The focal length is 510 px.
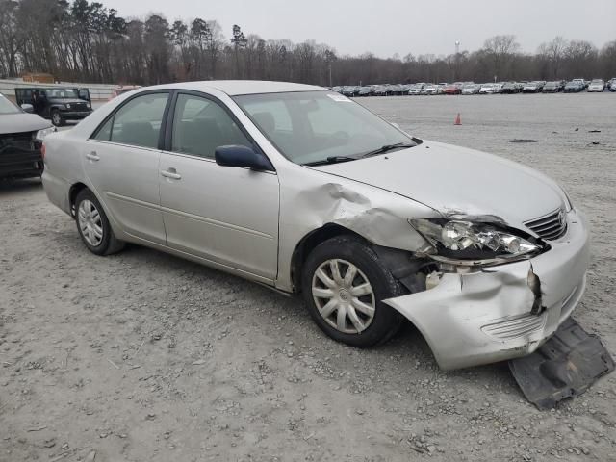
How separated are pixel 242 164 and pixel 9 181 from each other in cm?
808

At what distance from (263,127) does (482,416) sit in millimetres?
2307

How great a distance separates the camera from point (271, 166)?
3354 mm

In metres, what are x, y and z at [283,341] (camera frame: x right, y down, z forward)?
(-0.16, 0.73, 3.35)

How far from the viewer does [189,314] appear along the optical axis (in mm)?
3764

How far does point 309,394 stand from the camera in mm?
2803

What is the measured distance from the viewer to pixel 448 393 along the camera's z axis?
9.05 feet

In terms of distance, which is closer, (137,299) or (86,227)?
(137,299)

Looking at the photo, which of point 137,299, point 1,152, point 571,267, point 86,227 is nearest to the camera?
point 571,267

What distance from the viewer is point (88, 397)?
2.83 metres

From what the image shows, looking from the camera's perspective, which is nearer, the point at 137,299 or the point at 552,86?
the point at 137,299

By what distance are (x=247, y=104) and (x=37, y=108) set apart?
22.4 m

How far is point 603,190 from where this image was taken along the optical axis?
6996 millimetres

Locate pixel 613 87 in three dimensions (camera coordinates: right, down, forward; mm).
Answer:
(35203, -16576, 58312)

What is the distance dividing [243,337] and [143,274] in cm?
156

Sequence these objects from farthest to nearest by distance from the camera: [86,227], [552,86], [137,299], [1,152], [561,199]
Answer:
1. [552,86]
2. [1,152]
3. [86,227]
4. [137,299]
5. [561,199]

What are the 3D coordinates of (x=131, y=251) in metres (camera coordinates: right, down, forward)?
(-1.79, 0.21, 5.13)

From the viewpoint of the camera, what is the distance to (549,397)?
2.61 m

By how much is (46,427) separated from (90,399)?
0.26 metres

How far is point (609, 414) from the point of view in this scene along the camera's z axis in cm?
252

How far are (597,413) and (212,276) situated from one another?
118 inches

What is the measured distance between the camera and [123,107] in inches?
182
